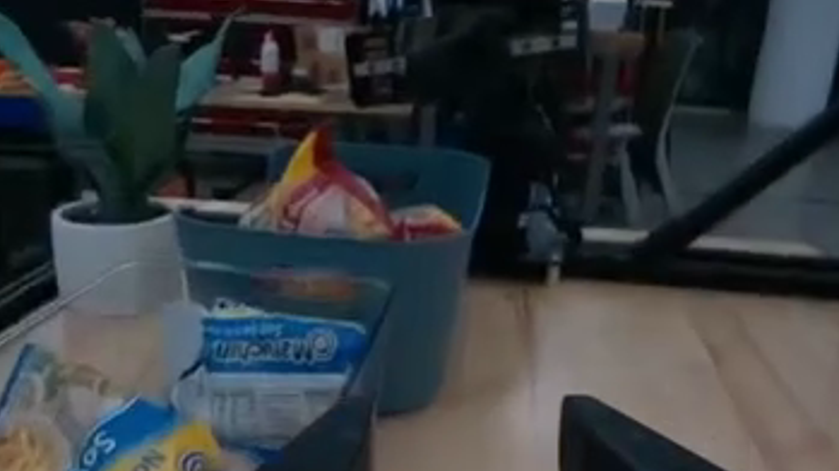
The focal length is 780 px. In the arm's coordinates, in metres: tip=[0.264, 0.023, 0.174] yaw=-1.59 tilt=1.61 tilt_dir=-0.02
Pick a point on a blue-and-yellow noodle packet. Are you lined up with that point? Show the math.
Blue-and-yellow noodle packet: pixel (97, 464)
Spot straight below the gripper: below the image
Offset right in the image ≈ -0.117 m
Offset up in the image ≈ 0.147 m
Image right, in the arm's axes = (cos(yaw), sin(yaw)) = (cos(-1.59), sin(-1.59)) = (-0.019, -1.000)
Image up, in the arm's axes = (-sin(yaw), cos(yaw)) = (1.000, -0.019)
Move = offset right × image right + offset up × image up = -0.117 × (-0.019, -1.000) + 0.147 × (1.000, -0.019) = (0.149, 0.114) m
Target = tip + move = (0.264, 0.023) + (0.149, 0.114) = (0.413, 0.137) m
Distance to move = √(0.149² + 0.114²) = 0.188 m
Lined up (within 0.02 m)? 0.188 ≥ 0.02, so no
